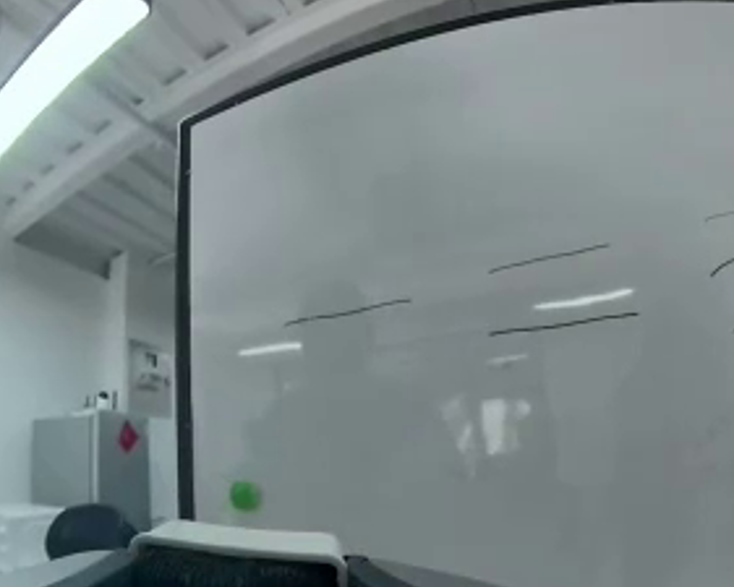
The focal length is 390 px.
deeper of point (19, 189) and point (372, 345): Point (19, 189)
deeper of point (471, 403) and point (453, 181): Point (453, 181)
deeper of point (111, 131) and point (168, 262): Point (168, 262)
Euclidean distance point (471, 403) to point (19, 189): 2.88 m
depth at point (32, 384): 1.87 m
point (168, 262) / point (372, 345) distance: 3.35 m
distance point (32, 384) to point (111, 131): 1.68 m
